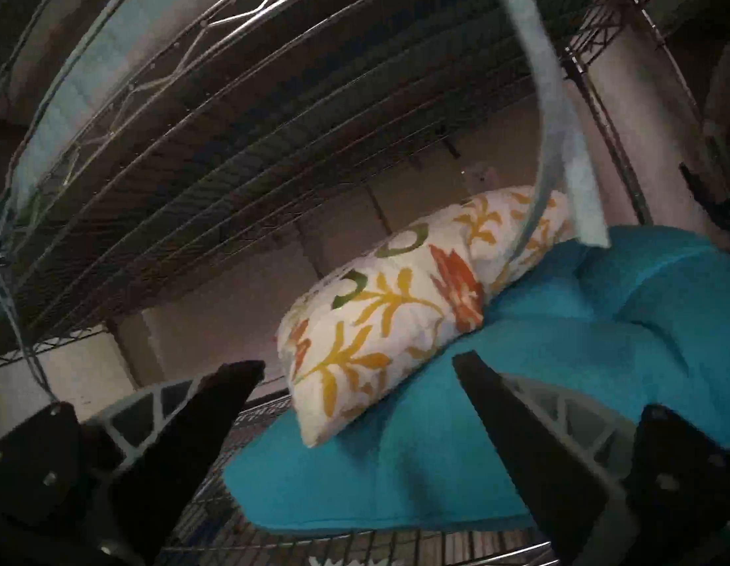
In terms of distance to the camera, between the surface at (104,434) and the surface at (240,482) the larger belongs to the surface at (240,482).
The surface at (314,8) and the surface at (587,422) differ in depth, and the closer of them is the surface at (587,422).
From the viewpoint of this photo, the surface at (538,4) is 10 in away.
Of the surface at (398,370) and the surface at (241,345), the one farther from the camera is the surface at (241,345).
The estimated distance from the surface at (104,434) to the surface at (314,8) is 9 in.
